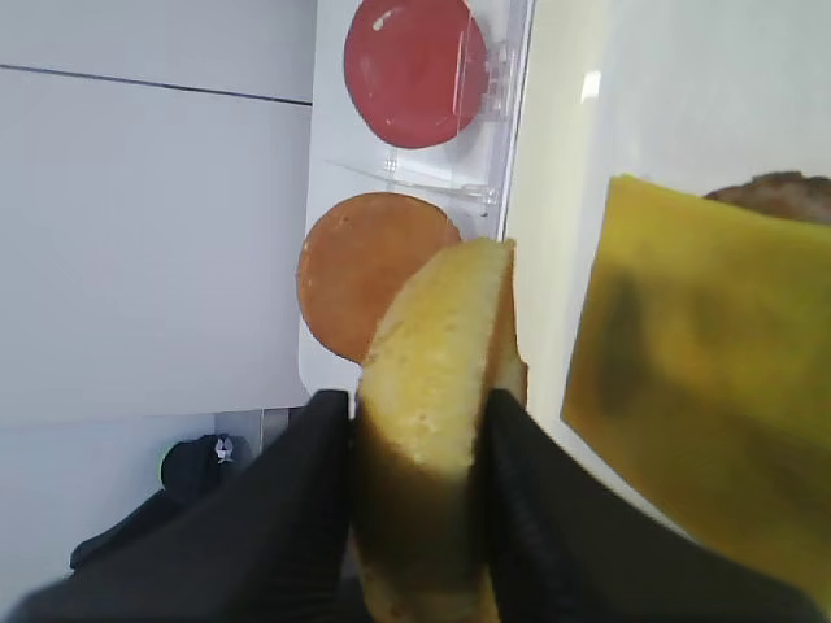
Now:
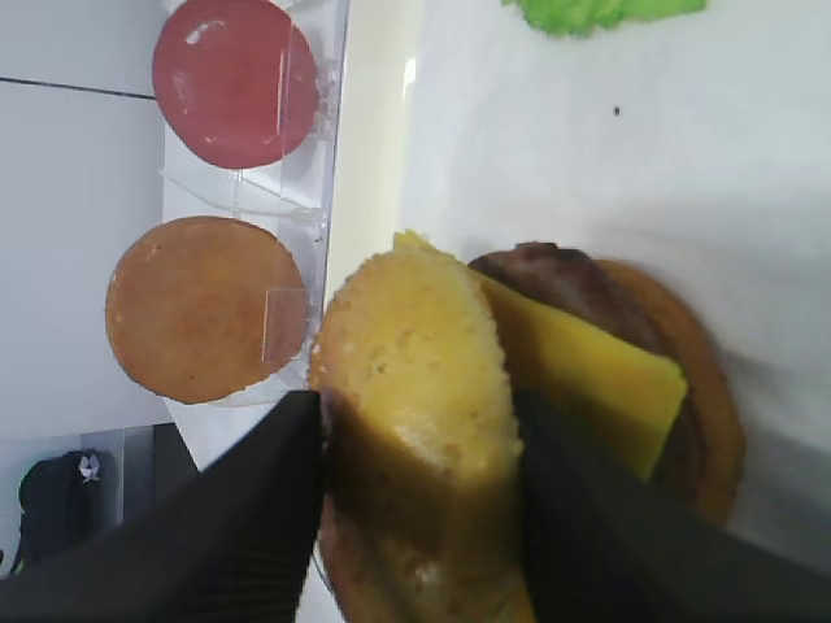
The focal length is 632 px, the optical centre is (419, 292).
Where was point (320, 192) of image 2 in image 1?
[485, 170]
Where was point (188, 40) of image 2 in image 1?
[375, 27]
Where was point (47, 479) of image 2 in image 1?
[185, 459]
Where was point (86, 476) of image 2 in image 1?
[221, 458]
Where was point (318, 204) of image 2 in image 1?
[484, 181]
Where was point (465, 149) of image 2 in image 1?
[662, 109]
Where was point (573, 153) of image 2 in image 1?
[794, 100]
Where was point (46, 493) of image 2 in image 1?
[184, 472]
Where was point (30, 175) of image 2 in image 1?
[193, 174]
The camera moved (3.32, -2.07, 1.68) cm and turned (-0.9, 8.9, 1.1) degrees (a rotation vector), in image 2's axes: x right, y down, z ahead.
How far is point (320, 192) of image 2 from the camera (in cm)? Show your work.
Match in image 1: (485, 170)
Lens distortion: small
Without the rotation = (485, 170) rotated by (0.9, -8.9, -1.1) degrees = (384, 160)
Parallax in x = 384 - 320 = 64 px
Pixels from centre = 384 - 419 = -35 px
Depth = (focal length * move right - pixels from centre * move ahead) / parallax = (632 * 3.32 - (-35) * 1.68) / 64 = (2098.24 - (-58.8)) / 64 = 2157.04 / 64 = 33.7 cm
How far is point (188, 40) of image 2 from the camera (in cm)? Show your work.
Match in image 1: (375, 27)
Lens distortion: small
Without the rotation = (375, 27) rotated by (0.9, -8.9, -1.1) degrees = (268, 11)
Parallax in x = 268 - 188 = 80 px
Pixels from centre = 268 - 419 = -151 px
Depth = (focal length * move right - pixels from centre * move ahead) / parallax = (632 * 3.32 - (-151) * 1.68) / 80 = (2098.24 - (-253.68)) / 80 = 2351.92 / 80 = 29.4 cm
